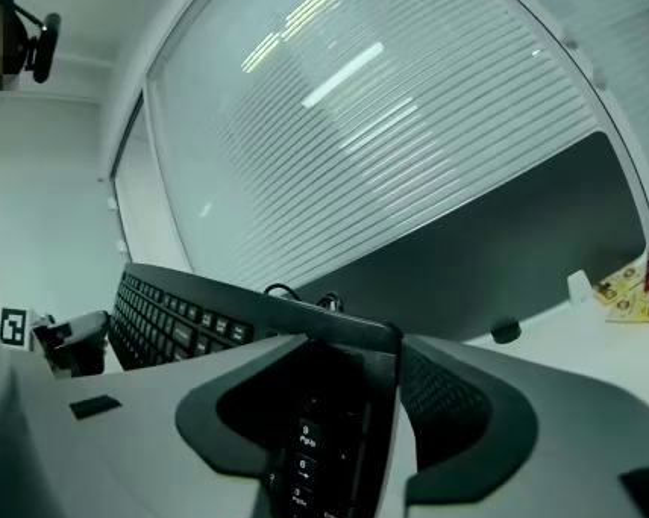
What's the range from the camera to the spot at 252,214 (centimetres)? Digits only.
63.6
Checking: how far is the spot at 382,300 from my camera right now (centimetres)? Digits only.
45.1
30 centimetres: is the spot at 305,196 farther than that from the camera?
Yes
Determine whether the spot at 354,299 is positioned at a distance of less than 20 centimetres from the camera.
No
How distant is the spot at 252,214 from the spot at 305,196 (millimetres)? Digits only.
190
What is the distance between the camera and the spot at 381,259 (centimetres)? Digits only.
42.9
